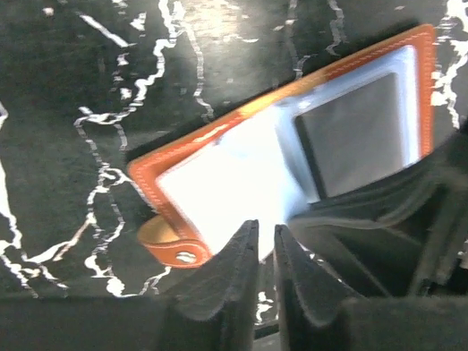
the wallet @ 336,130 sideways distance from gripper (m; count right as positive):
0.036
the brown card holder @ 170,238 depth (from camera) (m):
0.209
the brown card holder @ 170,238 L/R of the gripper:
left
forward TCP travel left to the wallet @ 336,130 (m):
0.063
